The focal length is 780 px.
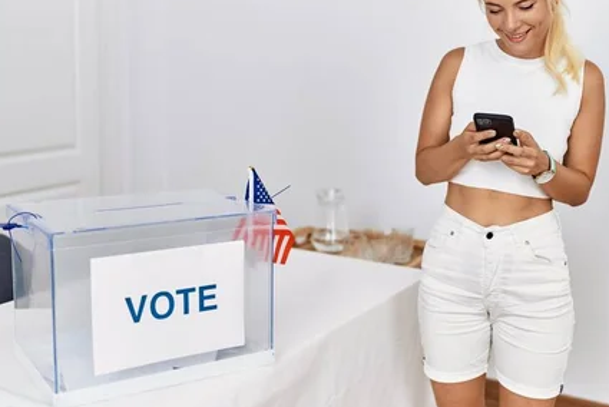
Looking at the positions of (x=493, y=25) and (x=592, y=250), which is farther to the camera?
(x=592, y=250)

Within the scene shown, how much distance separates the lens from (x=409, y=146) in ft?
9.07

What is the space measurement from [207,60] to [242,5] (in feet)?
0.92

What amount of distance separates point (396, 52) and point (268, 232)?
5.39 ft

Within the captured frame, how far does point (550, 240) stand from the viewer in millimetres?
1524

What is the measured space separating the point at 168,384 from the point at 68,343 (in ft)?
0.53

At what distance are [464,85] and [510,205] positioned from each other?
0.26 meters

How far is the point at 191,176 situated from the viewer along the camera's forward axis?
3323mm

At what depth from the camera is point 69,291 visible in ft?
3.49

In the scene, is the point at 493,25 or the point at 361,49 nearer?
the point at 493,25

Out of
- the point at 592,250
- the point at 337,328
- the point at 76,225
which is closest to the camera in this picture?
the point at 76,225

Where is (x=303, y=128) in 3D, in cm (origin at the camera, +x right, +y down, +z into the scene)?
(-1, -29, 299)

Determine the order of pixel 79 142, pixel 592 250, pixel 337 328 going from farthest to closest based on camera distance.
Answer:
pixel 79 142, pixel 592 250, pixel 337 328

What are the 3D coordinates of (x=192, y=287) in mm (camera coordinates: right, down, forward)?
(-162, 121, 1146)

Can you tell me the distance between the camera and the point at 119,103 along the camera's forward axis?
3.39 metres

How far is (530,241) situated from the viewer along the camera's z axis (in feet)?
4.93

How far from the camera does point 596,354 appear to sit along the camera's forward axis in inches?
101

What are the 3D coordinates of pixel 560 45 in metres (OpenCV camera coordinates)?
(0.50, -0.31, 1.52)

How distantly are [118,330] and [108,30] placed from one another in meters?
2.47

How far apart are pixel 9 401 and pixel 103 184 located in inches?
96.4

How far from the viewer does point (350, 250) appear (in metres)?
2.53

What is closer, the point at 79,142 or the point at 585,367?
the point at 585,367

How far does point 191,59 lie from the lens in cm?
321
